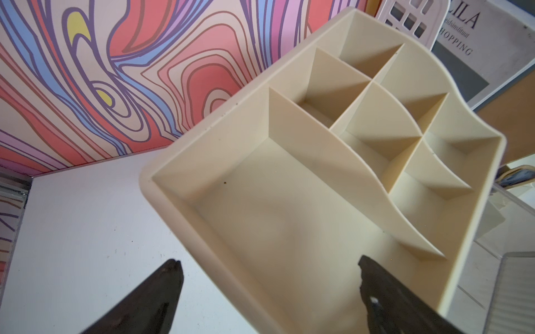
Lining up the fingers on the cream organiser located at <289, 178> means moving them 17 millimeters to the right and 12 millimeters up.
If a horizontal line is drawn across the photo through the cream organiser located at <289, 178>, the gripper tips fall below it.
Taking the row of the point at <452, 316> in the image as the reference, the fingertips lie above it.
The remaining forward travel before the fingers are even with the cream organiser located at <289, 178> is 65 millimeters.
